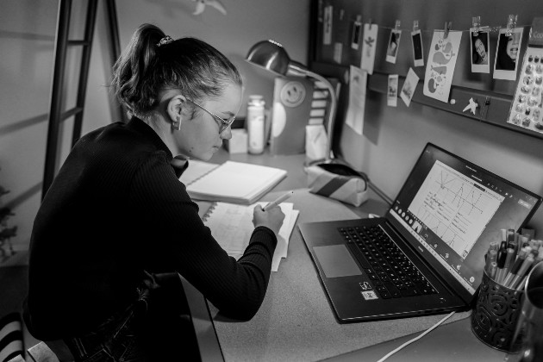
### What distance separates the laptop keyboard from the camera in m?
1.005 metres

